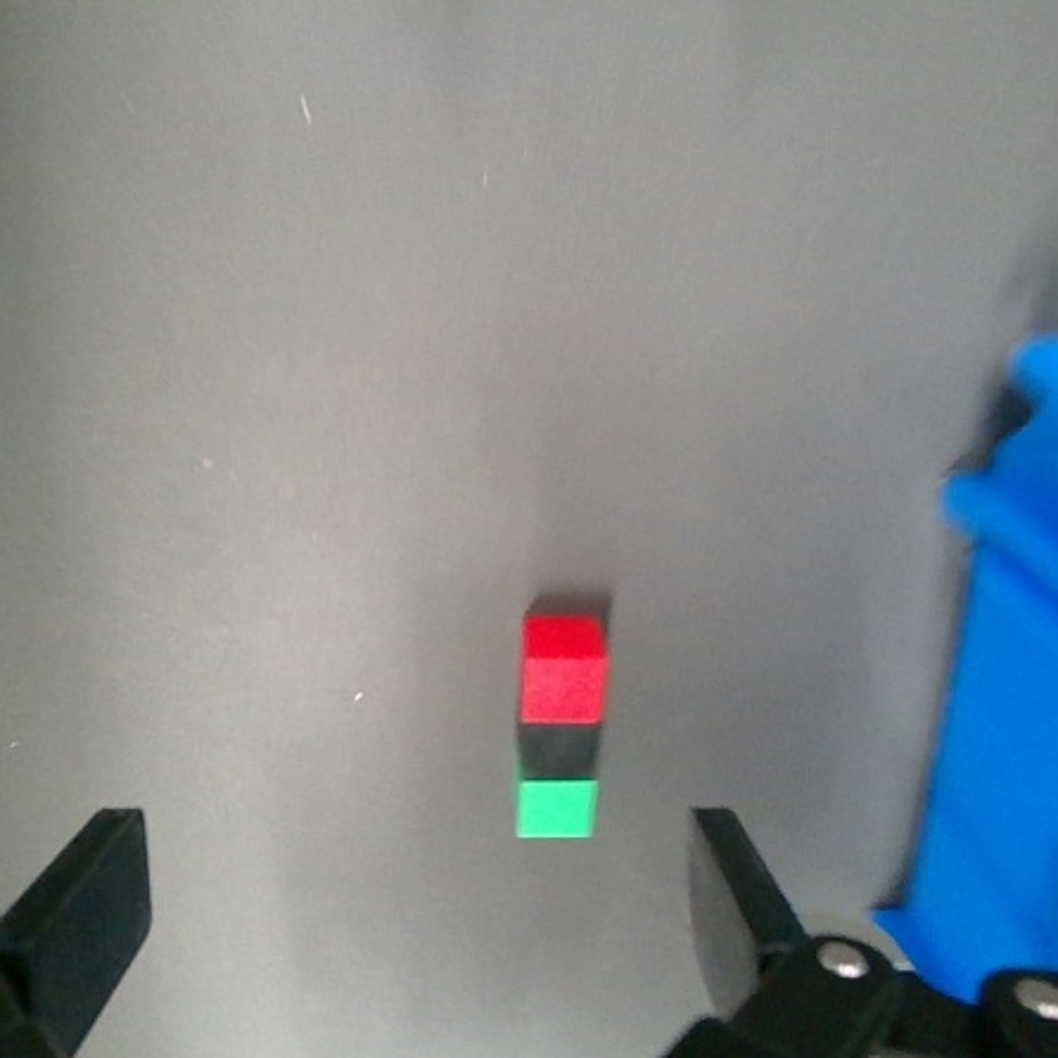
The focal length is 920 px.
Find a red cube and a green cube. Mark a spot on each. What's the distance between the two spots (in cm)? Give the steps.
Red cube: at (561, 646), depth ~ 40.2 cm
Green cube: at (556, 810), depth ~ 43.7 cm
Gap in the image plane ~ 8.3 cm
Depth gap = 43.7 - 40.2 = 3.5 cm
Straight-line distance = sqrt(gap in the image plane**2 + depth gap**2) = sqrt(8.3**2 + 3.5**2) = 9.0 cm
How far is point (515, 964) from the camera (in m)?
0.52
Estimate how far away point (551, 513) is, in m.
0.41
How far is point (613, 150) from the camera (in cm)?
34.4
